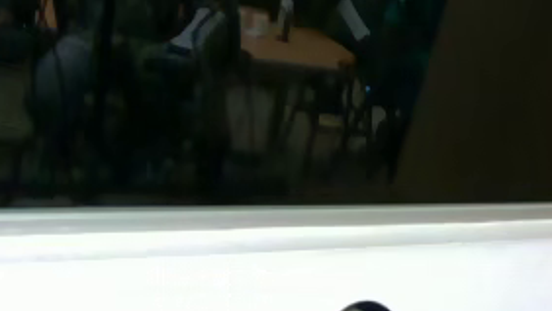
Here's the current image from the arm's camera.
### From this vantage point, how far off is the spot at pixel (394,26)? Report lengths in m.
0.681 metres

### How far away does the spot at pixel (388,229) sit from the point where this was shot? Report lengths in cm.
71.6 centimetres

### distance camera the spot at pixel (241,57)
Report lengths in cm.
64.6 centimetres

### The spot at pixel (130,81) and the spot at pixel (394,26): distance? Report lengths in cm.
27.5 centimetres

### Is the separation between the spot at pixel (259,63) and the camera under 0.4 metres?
Nope

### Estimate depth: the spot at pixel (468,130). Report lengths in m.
0.768 metres

